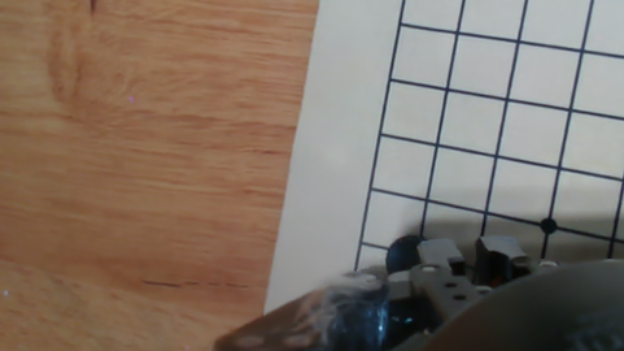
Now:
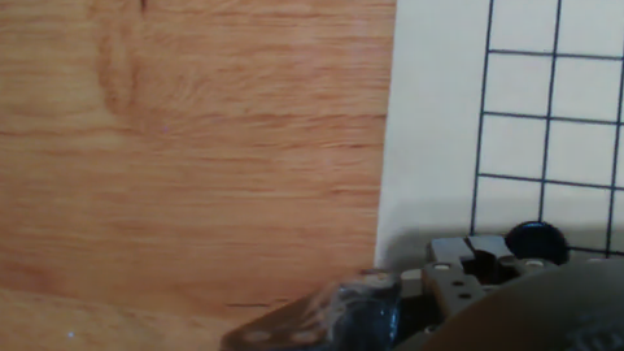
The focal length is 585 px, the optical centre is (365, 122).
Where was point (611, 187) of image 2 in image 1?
[484, 212]
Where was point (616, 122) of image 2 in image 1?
[494, 155]
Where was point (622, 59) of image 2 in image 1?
[504, 99]
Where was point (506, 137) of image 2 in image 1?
[399, 158]
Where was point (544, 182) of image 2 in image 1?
[427, 201]
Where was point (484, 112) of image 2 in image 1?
[382, 134]
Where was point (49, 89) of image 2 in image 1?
[5, 73]
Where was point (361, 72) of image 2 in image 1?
[278, 86]
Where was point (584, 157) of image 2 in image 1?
[464, 184]
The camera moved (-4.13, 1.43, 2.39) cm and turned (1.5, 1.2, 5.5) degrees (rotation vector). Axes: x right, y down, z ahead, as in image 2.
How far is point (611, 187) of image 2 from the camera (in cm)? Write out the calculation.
Same point in image 1: (484, 212)
Lens distortion: small
With the camera's turn undone = (484, 212) rotated by (-1.5, -1.2, -5.5) degrees = (481, 216)
Shift in x = 481 - 611 = -130 px
Pixels from centre = 481 - 365 = 116 px
Depth = (focal length · move right - pixels from centre · move ahead) / shift = (585 · (-4.13) - 116 · 2.39) / (-130) = (-2416.05 - 277.24) / (-130) = -2693.29 / (-130) = 20.7 cm
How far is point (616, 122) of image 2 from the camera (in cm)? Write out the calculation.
Same point in image 1: (494, 155)
Lens distortion: small
With the camera's turn undone = (494, 155) rotated by (-1.5, -1.2, -5.5) degrees = (485, 158)
Shift in x = 485 - 616 = -131 px
Pixels from centre = 485 - 365 = 120 px
Depth = (focal length · move right - pixels from centre · move ahead) / shift = (585 · (-4.13) - 120 · 2.39) / (-131) = (-2416.05 - 286.8) / (-131) = -2702.85 / (-131) = 20.6 cm
